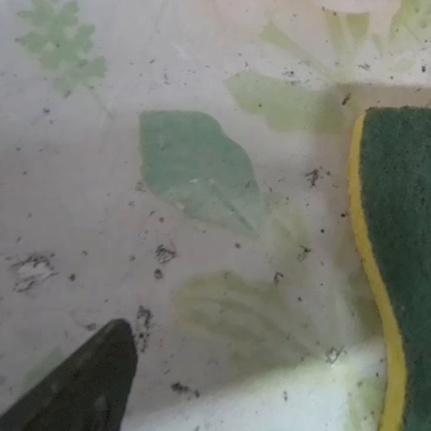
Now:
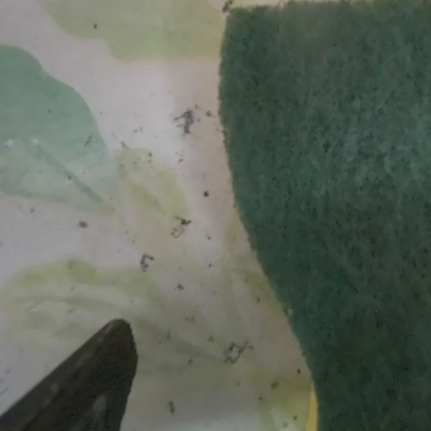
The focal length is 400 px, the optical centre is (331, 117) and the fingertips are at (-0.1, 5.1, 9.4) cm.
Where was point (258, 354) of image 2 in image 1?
[350, 358]
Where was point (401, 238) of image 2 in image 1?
out of view
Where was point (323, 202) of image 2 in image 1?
[421, 236]
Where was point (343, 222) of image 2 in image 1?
out of view
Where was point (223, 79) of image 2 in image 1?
[366, 151]
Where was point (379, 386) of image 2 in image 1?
out of view
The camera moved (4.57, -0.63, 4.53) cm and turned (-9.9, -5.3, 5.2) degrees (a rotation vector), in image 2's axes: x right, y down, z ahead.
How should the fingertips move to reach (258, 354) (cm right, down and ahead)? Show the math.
In image 1: (350, 358)
Lens distortion: small
With the camera's turn undone = (350, 358) rotated by (9.9, 5.3, -5.2) degrees = (402, 270)
Disparity in x = 402 - 258 = 144 px
Pixels from centre = 402 - 331 = 71 px
Depth = (focal length * move right - pixels from centre * move ahead) / disparity = (400 * 4.57 - 71 * 4.53) / 144 = (1828 - 321.63) / 144 = 1506.37 / 144 = 10.5 cm
Right of the camera ≈ -1.9 cm
Down from the camera ≈ 5.8 cm
From the fingertips = (right, down, depth) - fingertips = (-1.9, 5.8, 10.5) - (-0.1, 5.1, 9.4) = (-1.8, 0.7, 1.1) cm
Is that point where the fingertips would close? maybe
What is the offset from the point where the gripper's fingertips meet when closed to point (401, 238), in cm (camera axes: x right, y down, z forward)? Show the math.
In image 1: out of view, so can't triangulate
Estimated depth ≈ 8.9 cm
Right of the camera ≈ 1.6 cm
Down from the camera ≈ 2.5 cm
From the fingertips = (right, down, depth) - fingertips = (1.6, 2.5, 8.9) - (-0.1, 5.1, 9.4) = (1.7, -2.6, -0.5) cm
Is that point where the fingertips would close? no
